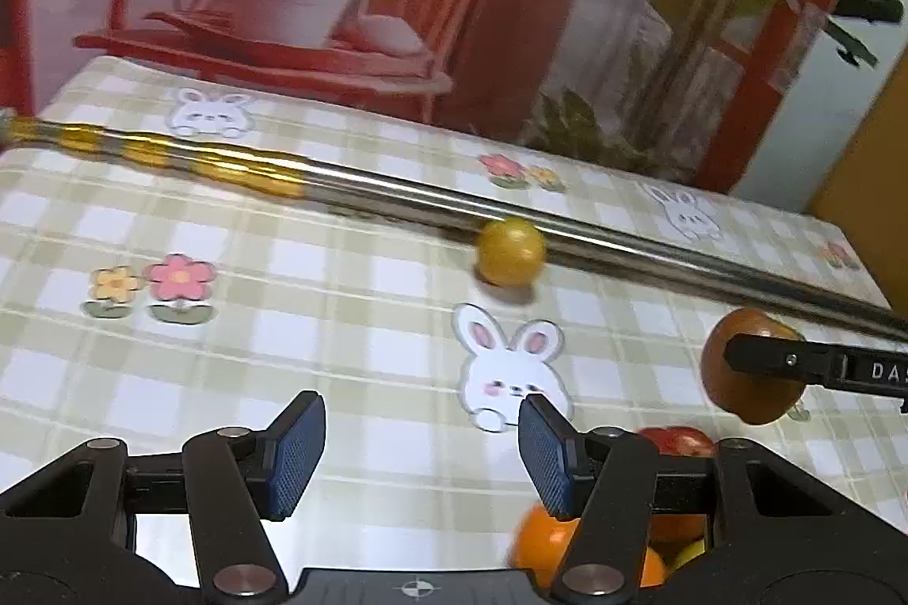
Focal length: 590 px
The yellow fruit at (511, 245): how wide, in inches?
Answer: 1.7 inches.
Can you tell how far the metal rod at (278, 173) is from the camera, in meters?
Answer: 0.390 meters.
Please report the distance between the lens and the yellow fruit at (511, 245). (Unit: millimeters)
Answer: 370 millimeters.
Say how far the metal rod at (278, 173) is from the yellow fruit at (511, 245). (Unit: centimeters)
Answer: 16.2 centimeters.
